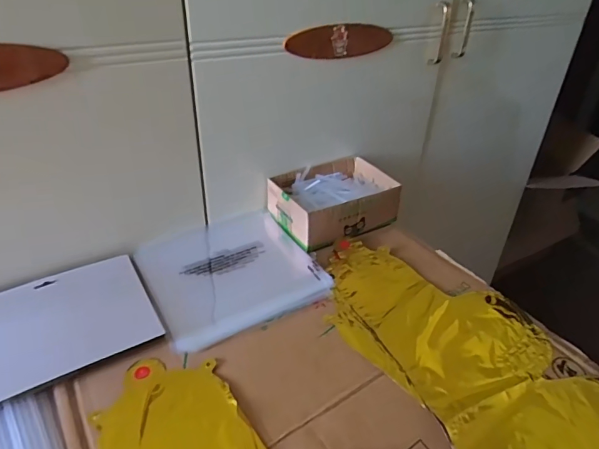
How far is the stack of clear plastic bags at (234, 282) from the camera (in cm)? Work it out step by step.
Opposite edges: (172, 344), (331, 278)
True size ~ 24.1 cm
Size in pixels = sqrt((331 - 172)**2 + (344 - 278)**2) = 172 px
Focal length ~ 440 px
Distance = focal length * true size / size in pixels = 440 * 24.1 / 172 = 61.7 cm
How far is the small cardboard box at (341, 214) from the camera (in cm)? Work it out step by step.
Opposite edges: (277, 222), (398, 182)
True size ~ 20.8 cm
Size in pixels = sqrt((398 - 277)**2 + (222 - 182)**2) = 127 px
Distance = focal length * true size / size in pixels = 440 * 20.8 / 127 = 72.1 cm
